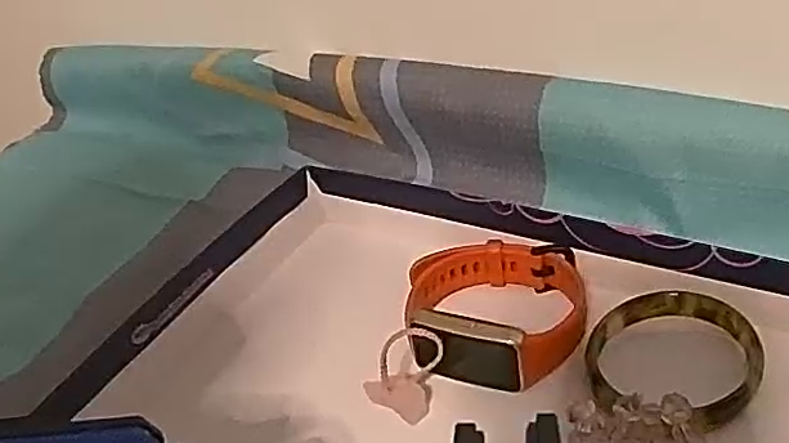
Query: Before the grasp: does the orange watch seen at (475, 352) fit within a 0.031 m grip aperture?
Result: No.
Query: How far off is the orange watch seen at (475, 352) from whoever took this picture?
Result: 265 mm.
